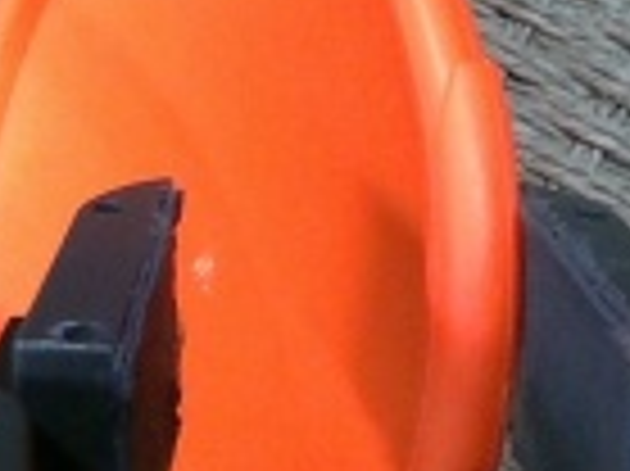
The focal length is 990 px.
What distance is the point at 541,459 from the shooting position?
90mm

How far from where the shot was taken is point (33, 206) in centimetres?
19.2

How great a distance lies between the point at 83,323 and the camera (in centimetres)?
7.3

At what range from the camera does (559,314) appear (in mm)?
85

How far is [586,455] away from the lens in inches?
3.17

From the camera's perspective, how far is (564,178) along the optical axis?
19.6 centimetres

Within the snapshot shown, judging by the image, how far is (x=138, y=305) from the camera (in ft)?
0.253

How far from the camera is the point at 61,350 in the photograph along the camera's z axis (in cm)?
7.0
